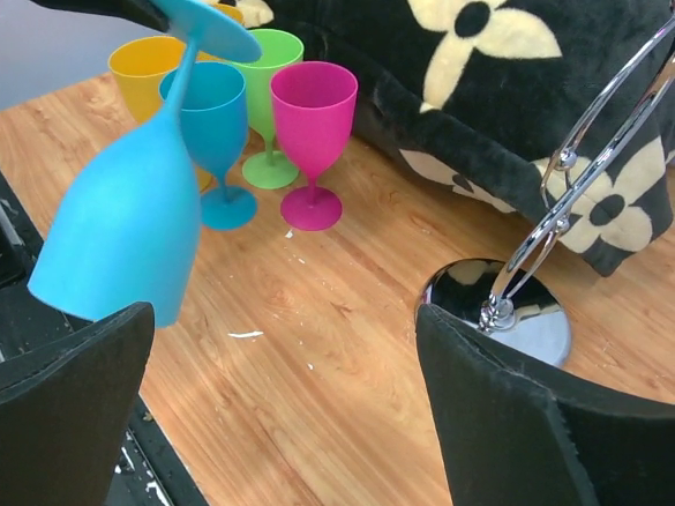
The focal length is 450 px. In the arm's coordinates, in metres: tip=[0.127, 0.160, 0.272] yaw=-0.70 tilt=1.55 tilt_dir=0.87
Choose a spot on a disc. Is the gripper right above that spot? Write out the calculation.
Disc: pixel (538, 330)
Going straight down, the gripper lands at: (291, 491)
Gap right in the image ≈ 0.231 m
Gap up in the image ≈ 0.131 m
Image right, in the arm's axes = (cos(yaw), sin(yaw)) = (cos(-0.70), sin(-0.70)) = (0.765, -0.644)
Image up, in the arm's axes = (-sin(yaw), cos(yaw)) = (0.644, 0.765)
Move = gap right × image right + gap up × image up = 0.231 × (0.765, -0.644) + 0.131 × (0.644, 0.765) = (0.261, -0.049) m
Goal = tip + move = (0.127, 0.160) + (0.261, -0.049) = (0.388, 0.111) m
Distance to move = √(0.261² + (-0.049)²) = 0.266 m
Lined up (within 0.02 m)? 0.266 ≥ 0.02, so no
